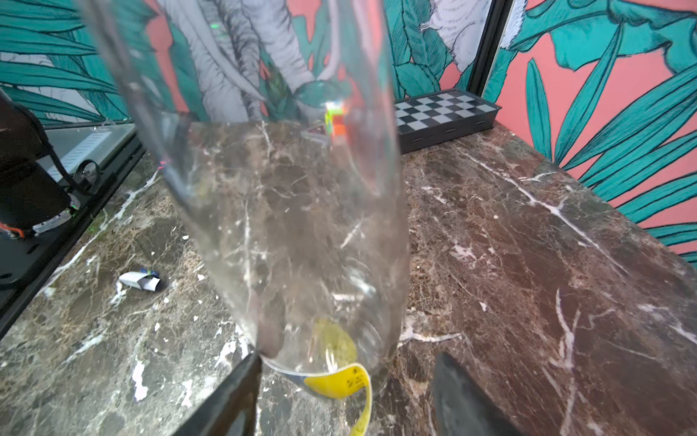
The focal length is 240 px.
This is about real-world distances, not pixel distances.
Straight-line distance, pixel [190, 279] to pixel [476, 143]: 0.49 m.
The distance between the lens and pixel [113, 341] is 0.22 m.
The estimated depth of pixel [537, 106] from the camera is 0.46 m.
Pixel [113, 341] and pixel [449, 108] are 0.58 m apart.
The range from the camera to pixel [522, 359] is 0.21 m.
